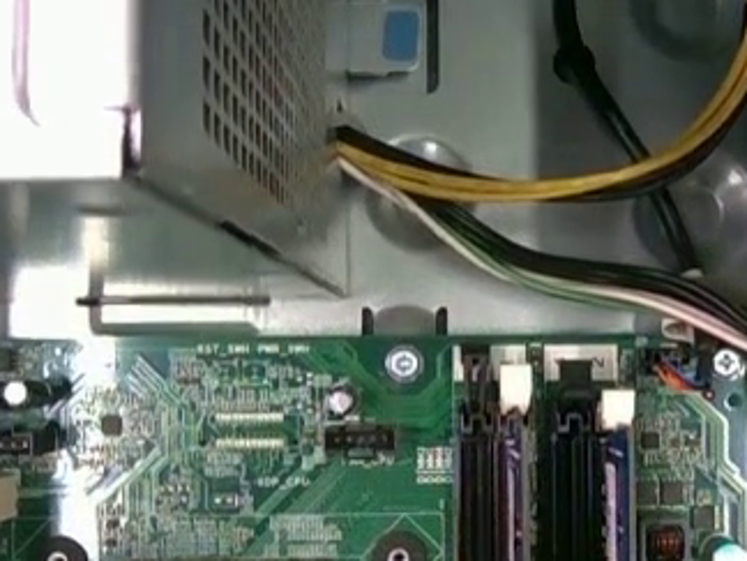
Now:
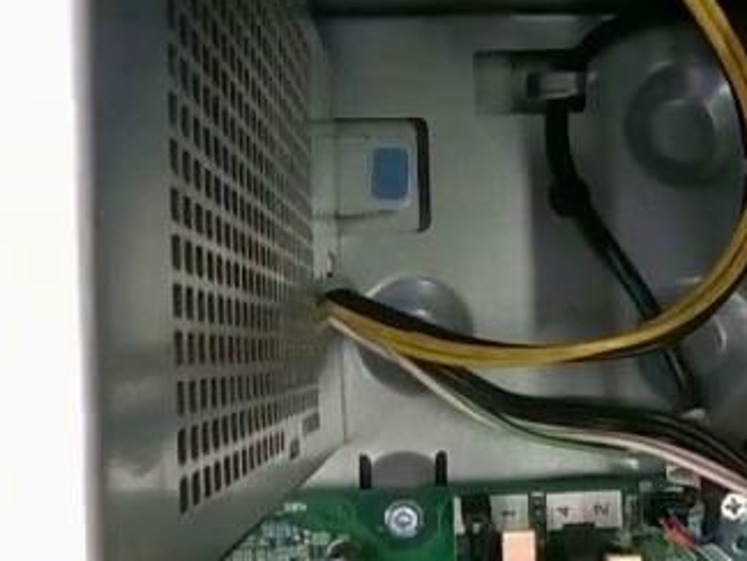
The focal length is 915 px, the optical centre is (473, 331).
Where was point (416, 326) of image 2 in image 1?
[420, 164]
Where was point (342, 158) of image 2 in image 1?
[354, 19]
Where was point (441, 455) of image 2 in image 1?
[442, 311]
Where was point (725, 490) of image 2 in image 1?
[718, 343]
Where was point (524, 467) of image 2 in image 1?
[523, 323]
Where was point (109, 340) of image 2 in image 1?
out of view
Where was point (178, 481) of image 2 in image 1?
[202, 99]
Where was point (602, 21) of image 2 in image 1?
out of view
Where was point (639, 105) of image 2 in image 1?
out of view
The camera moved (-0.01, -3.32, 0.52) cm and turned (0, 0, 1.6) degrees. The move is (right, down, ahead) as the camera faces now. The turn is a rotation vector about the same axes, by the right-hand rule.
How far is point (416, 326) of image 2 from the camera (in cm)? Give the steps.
In image 1: (420, 164)
Lens distortion: small
With the camera's turn undone = (420, 164) rotated by (0, 0, -1.6) degrees = (415, 166)
Disparity in y = 166 - 326 = -160 px
Pixels from centre = 166 - 331 = -165 px
Depth = (focal length · move down - pixels from centre · move ahead) / disparity = (915 · (-3.32) - (-165) · 0.52) / (-160) = (-3037.8 - (-85.8)) / (-160) = -2952 / (-160) = 18.4 cm
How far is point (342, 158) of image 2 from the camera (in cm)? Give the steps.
In image 1: (354, 19)
Lens distortion: small
With the camera's turn undone = (354, 19) rotated by (0, 0, -1.6) degrees = (345, 22)
Disparity in y = 22 - 158 = -136 px
Pixels from centre = 22 - 331 = -309 px
Depth = (focal length · move down - pixels from centre · move ahead) / disparity = (915 · (-3.32) - (-309) · 0.52) / (-136) = (-3037.8 - (-160.68)) / (-136) = -2877.12 / (-136) = 21.2 cm
